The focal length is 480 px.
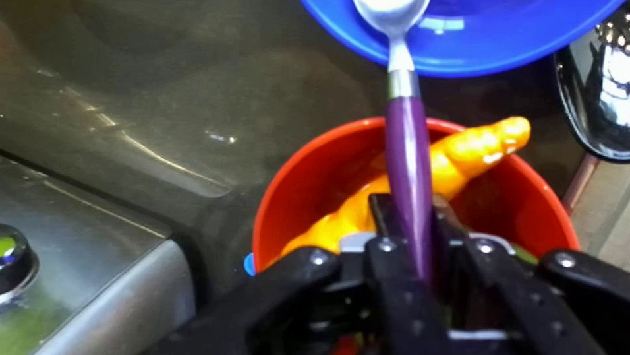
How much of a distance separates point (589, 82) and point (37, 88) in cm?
29.3

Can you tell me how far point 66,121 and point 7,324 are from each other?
14.4cm

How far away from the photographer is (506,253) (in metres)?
0.125

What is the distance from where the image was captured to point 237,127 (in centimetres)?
26.1

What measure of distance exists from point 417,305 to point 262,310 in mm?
31

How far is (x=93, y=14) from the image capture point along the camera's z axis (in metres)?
0.266

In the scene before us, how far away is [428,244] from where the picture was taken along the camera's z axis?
15.3cm

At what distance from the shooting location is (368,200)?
169mm

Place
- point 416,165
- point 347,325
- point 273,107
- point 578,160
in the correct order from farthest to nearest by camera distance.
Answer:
point 273,107 > point 578,160 > point 416,165 > point 347,325

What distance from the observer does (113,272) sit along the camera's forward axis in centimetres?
22.0

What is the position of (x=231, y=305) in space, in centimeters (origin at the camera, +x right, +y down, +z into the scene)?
(-1.7, 2.7, 10.1)

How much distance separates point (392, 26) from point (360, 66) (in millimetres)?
47

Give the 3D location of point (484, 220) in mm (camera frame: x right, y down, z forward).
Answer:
(79, 20, 224)

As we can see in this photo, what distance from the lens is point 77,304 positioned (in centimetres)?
20.1

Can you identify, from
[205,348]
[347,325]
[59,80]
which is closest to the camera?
[205,348]

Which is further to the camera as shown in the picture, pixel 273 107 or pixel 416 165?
pixel 273 107

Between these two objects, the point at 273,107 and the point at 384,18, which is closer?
the point at 384,18

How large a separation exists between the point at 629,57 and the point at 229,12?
0.175 m

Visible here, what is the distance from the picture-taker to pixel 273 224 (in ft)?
0.728

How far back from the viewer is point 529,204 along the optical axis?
19.8 centimetres

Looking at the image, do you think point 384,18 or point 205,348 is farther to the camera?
point 384,18

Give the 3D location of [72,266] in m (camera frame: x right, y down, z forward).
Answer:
(-0.108, 0.039, 0.217)

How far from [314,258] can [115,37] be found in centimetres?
20.8
